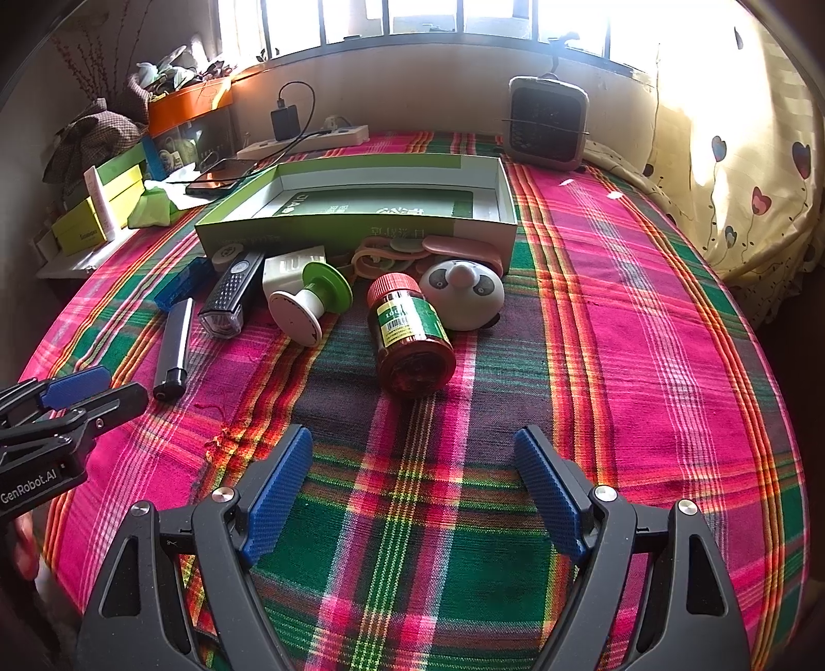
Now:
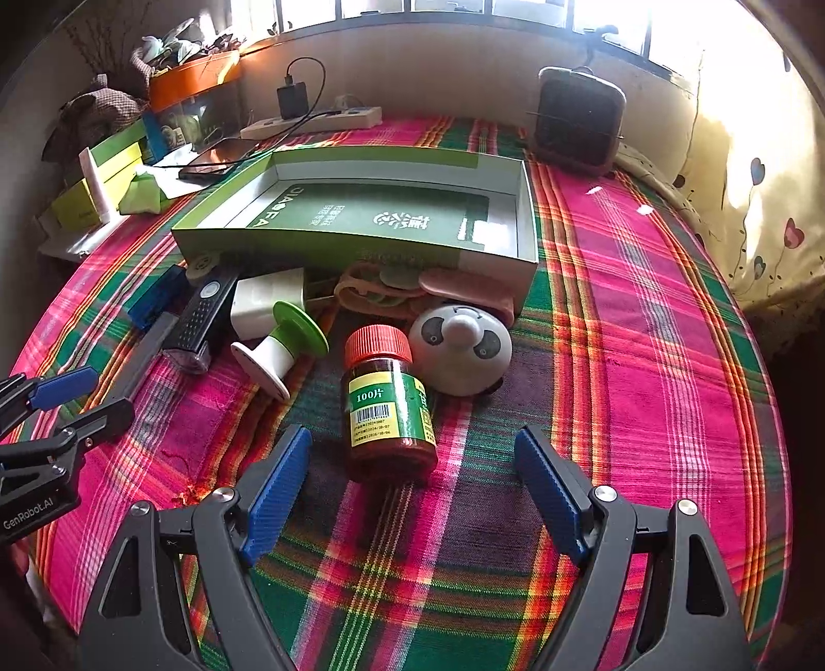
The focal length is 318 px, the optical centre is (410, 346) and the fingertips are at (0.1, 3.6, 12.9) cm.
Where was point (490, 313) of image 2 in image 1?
[483, 265]
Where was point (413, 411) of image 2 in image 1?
[429, 321]
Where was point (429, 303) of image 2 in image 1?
[433, 262]
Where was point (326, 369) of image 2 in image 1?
[350, 321]
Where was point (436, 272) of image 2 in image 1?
[436, 238]
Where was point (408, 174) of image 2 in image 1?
[400, 177]
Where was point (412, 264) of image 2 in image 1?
[415, 235]
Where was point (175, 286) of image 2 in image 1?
[199, 275]
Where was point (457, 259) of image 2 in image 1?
[452, 228]
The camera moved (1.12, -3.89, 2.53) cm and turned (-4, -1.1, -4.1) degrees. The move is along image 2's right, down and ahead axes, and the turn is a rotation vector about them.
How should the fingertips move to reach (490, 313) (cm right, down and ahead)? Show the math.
In image 1: (483, 265)
Lens distortion: small
With the camera's turn undone = (483, 265) rotated by (4, 1.1, 4.1) degrees = (498, 246)
Shift in y = 246 - 313 = -67 px
Pixels from centre = 246 - 346 = -100 px
Depth = (focal length * move down - pixels from centre * move ahead) / shift = (318 * (-3.89) - (-100) * 2.53) / (-67) = (-1237.02 - (-253)) / (-67) = -984.02 / (-67) = 14.7 cm
Right of the camera = (x - centre x) * depth / focal length = (490 - 410) * 14.7 / 318 = 3.7 cm
Down from the camera = (y - centre y) * depth / focal length = (313 - 346) * 14.7 / 318 = -1.5 cm
Offset = (right, down, depth) - fingertips = (3.7, -1.5, 14.7) - (0.1, 3.6, 12.9) = (3.6, -5.1, 1.8) cm
If I closed now, would that point be between the fingertips? no
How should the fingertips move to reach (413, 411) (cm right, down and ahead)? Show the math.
In image 1: (429, 321)
Lens distortion: small
With the camera's turn undone = (429, 321) rotated by (4, 1.1, 4.1) degrees = (438, 300)
Shift in y = 300 - 411 = -111 px
Pixels from centre = 300 - 346 = -46 px
Depth = (focal length * move down - pixels from centre * move ahead) / shift = (318 * (-3.89) - (-46) * 2.53) / (-111) = (-1237.02 - (-116.38)) / (-111) = -1120.64 / (-111) = 10.1 cm
Right of the camera = (x - centre x) * depth / focal length = (413 - 410) * 10.1 / 318 = 0.1 cm
Down from the camera = (y - centre y) * depth / focal length = (411 - 346) * 10.1 / 318 = 2.1 cm
Offset = (right, down, depth) - fingertips = (0.1, 2.1, 10.1) - (0.1, 3.6, 12.9) = (0.0, -1.5, -2.8) cm
If I closed now, would that point be between the fingertips? no
